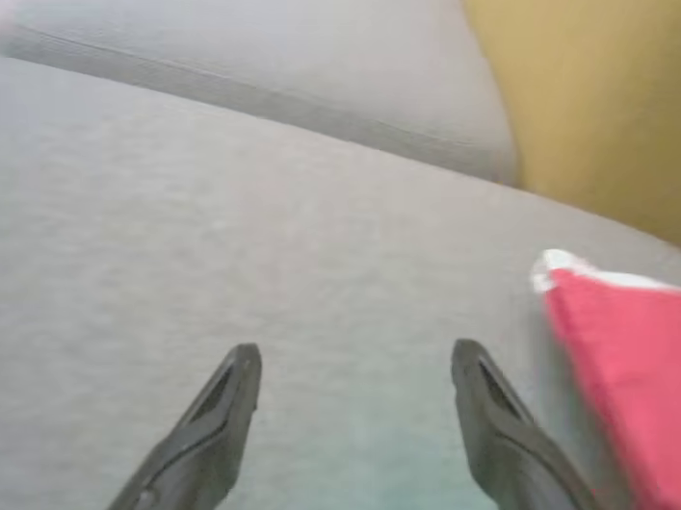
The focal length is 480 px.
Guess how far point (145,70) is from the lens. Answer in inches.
The camera is 18.5 inches from point (145,70).
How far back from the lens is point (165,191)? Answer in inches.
The depth is 8.6 inches.
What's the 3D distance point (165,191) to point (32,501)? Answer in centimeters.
Approximately 14.0 centimeters.
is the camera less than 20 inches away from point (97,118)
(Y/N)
Y
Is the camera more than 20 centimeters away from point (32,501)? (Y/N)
N
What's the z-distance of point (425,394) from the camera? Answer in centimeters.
It's roughly 16.4 centimeters from the lens.
